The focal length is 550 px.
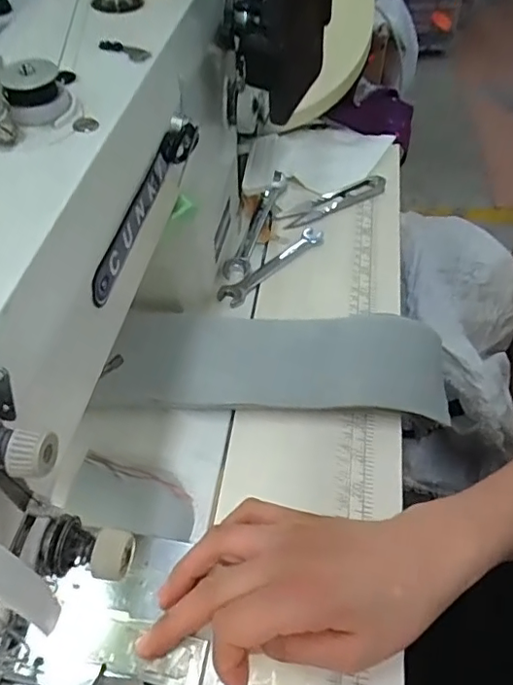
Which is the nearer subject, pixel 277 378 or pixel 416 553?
pixel 416 553

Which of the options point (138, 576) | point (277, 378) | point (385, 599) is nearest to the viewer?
point (385, 599)

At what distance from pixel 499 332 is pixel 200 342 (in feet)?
2.647

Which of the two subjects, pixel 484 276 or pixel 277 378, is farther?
pixel 484 276

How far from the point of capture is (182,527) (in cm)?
34.8

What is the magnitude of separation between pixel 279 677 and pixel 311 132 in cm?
49.0

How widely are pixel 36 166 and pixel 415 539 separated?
26.1 cm

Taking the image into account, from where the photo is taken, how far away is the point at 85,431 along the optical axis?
0.381m

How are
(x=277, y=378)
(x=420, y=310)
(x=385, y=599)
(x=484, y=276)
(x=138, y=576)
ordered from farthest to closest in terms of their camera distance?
(x=484, y=276) > (x=420, y=310) > (x=277, y=378) > (x=138, y=576) > (x=385, y=599)

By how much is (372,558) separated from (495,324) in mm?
869

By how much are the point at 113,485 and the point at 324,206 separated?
0.320 meters

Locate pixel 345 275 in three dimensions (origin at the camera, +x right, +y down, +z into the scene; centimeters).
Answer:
(7.8, -5.8, 47.8)

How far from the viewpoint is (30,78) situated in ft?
0.778

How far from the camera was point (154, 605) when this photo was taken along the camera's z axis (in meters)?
0.320

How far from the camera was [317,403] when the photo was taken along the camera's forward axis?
380mm

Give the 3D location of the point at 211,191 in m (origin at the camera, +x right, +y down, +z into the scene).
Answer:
(-0.037, -0.124, 0.450)

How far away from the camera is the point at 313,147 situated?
56.0 cm

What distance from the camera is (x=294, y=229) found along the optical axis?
0.514 m

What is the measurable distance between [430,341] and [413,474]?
0.705 meters

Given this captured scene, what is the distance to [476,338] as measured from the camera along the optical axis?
100.1cm

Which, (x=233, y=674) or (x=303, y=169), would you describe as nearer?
(x=233, y=674)

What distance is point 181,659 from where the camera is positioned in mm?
303

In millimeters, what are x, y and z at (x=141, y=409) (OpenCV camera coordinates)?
(-82, 47, 391)
